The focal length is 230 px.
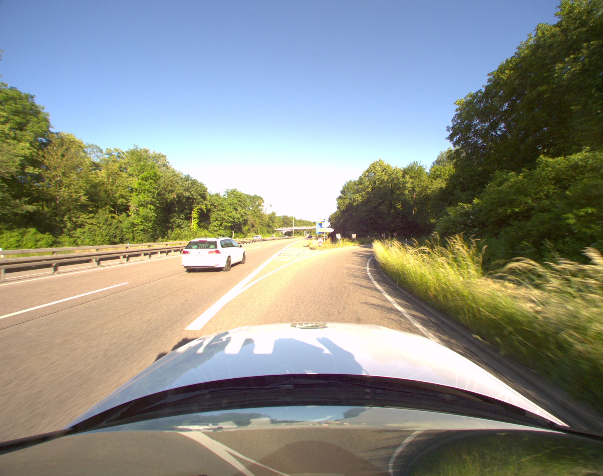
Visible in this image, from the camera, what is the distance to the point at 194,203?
63.0 meters

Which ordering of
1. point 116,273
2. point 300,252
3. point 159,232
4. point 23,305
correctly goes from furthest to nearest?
point 159,232 → point 300,252 → point 116,273 → point 23,305

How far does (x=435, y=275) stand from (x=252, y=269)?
24.9 feet

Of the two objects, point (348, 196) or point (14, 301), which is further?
point (348, 196)

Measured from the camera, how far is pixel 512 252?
882cm

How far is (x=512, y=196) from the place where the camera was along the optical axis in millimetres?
9715

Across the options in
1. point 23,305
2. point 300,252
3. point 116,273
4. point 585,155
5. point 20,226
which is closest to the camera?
point 23,305

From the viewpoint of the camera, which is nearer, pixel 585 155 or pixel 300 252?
pixel 585 155

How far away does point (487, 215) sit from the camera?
11.6 metres

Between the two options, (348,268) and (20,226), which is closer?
(348,268)

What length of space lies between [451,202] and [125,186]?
5554 cm

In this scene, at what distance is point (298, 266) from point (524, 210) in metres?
10.4

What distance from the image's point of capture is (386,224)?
44279mm

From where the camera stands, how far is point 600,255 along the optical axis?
5.63m

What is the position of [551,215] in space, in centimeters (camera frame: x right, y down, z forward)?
(796, -69, 730)

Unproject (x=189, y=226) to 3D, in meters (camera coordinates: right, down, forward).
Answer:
(-32.36, -2.95, 62.97)

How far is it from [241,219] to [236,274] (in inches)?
2880

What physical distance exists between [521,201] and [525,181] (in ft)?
5.39

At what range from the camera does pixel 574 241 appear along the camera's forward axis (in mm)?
6514

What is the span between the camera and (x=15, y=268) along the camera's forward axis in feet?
26.4

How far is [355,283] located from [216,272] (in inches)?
197

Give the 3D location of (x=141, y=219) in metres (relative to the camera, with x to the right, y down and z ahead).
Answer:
(-29.29, -3.06, 40.31)

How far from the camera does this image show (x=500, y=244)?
8.71m
